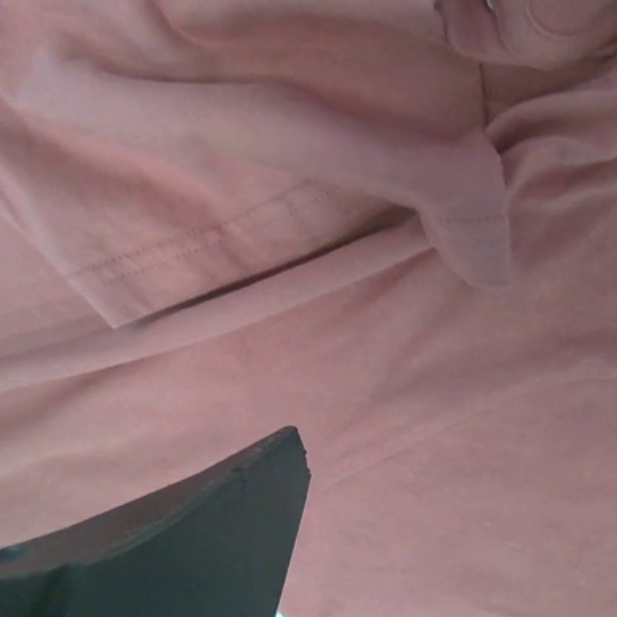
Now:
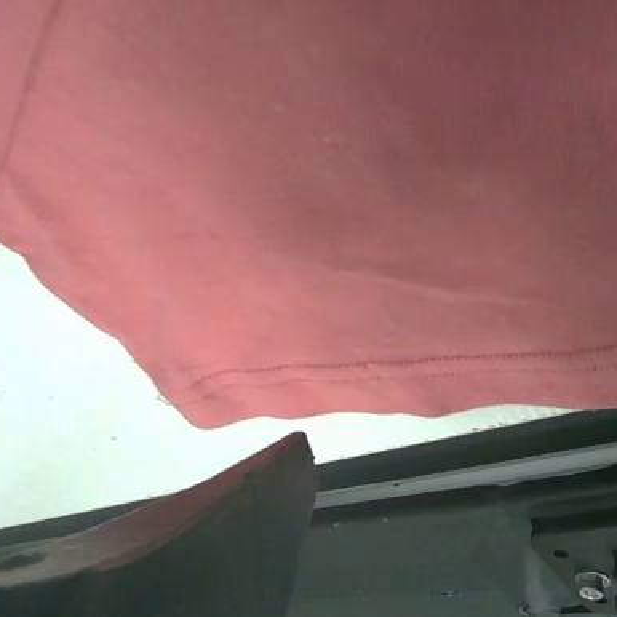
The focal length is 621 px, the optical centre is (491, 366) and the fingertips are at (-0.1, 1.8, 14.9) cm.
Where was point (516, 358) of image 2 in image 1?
out of view
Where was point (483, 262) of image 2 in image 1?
out of view
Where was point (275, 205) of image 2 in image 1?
[459, 568]
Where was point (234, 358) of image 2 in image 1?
out of view
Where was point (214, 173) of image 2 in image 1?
[427, 544]
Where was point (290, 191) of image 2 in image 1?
[473, 562]
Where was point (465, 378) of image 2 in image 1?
out of view
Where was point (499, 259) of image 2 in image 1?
out of view
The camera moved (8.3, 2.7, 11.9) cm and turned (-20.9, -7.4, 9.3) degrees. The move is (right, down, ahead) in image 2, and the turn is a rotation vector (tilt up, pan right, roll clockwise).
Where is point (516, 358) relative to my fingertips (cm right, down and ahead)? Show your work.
Match in image 1: out of view, so can't triangulate
Depth by eye ≈ 18.1 cm
Right of the camera = (x - centre x) * depth / focal length = (516 - 491) * 18.1 / 621 = 0.7 cm
Down from the camera = (y - centre y) * depth / focal length = (358 - 366) * 18.1 / 621 = -0.2 cm
From the fingertips = (right, down, depth) - fingertips = (0.7, -0.2, 18.1) - (-0.1, 1.8, 14.9) = (0.8, -2.0, 3.2) cm
Would the fingertips close on that exact spot? no
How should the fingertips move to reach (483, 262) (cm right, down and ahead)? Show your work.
Match in image 1: out of view, so can't triangulate
Depth by eye ≈ 15.9 cm
Right of the camera = (x - centre x) * depth / focal length = (483 - 491) * 15.9 / 621 = -0.2 cm
Down from the camera = (y - centre y) * depth / focal length = (262 - 366) * 15.9 / 621 = -2.7 cm
From the fingertips = (right, down, depth) - fingertips = (-0.2, -2.7, 15.9) - (-0.1, 1.8, 14.9) = (-0.1, -4.5, 1.0) cm
Would the fingertips close on that exact spot? no
